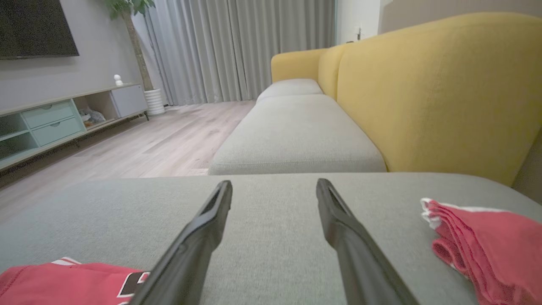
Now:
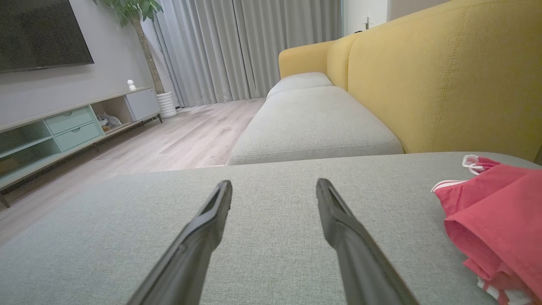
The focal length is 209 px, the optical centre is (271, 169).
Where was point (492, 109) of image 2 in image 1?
[474, 132]
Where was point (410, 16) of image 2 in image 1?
[399, 32]
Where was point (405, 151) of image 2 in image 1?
[387, 167]
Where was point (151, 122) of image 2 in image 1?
[137, 119]
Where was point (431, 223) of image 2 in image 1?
[406, 256]
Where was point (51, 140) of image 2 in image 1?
[28, 133]
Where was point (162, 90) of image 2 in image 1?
[151, 86]
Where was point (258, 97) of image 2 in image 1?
[249, 100]
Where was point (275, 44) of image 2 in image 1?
[268, 47]
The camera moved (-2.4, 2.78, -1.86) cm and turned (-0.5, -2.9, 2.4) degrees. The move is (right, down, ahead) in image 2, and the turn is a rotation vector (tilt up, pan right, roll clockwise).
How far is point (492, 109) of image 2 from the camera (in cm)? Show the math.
Same point in image 1: (474, 132)
Lens distortion: too large to triangulate
Depth by eye ~ 45.2 cm
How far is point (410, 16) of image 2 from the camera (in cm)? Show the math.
Same point in image 1: (399, 32)
Lens distortion: too large to triangulate
Depth by eye ~ 65.3 cm
